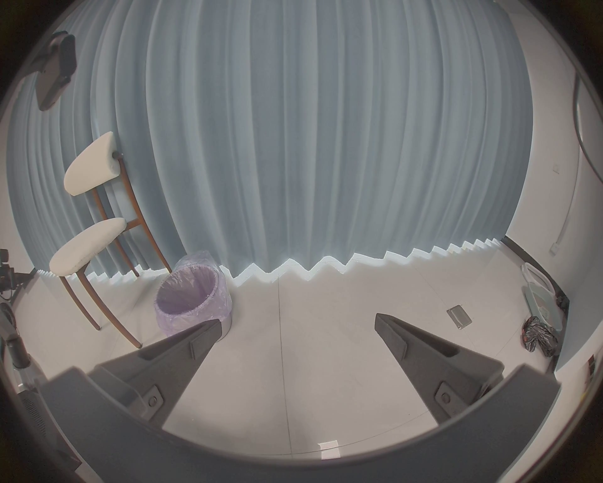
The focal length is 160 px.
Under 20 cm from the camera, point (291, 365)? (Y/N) N
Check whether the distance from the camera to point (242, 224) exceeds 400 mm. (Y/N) Y
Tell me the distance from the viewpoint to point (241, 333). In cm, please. approx. 56.2 cm
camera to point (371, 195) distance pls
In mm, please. approx. 630 mm
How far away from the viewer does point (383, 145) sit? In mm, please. approx. 513 mm
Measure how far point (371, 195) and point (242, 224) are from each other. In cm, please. approx. 57.8 cm
